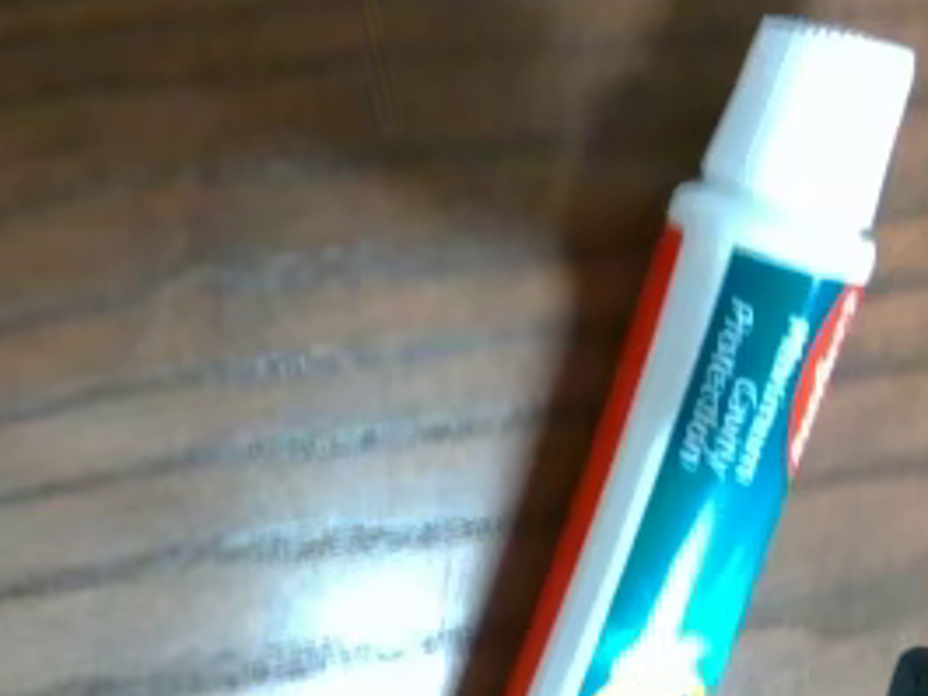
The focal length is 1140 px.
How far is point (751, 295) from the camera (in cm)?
11.4
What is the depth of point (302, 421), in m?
0.13
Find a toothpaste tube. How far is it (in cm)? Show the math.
Pixel: (761, 267)
Edges: (589, 463), (771, 526)
Apparent size = √((771 − 589)² + (526 − 463)²) = 193 px
Real size ≈ 2.0 cm
Depth = focal length × real size ÷ apparent size = 1140 × 2.0 ÷ 193 = 11.8 cm
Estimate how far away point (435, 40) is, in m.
0.12
